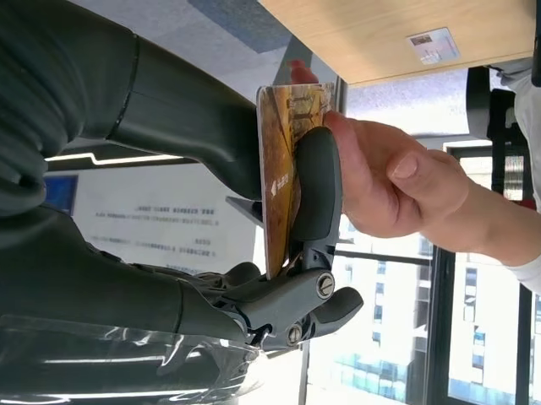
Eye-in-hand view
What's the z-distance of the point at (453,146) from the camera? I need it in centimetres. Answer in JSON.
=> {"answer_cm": 331.7}
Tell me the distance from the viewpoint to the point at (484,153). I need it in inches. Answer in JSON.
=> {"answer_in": 130.4}
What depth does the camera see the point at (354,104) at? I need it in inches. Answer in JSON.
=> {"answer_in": 112.8}
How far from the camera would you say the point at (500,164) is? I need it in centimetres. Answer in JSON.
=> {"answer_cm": 105.7}
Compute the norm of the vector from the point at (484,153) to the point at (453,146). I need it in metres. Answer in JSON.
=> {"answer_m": 0.317}
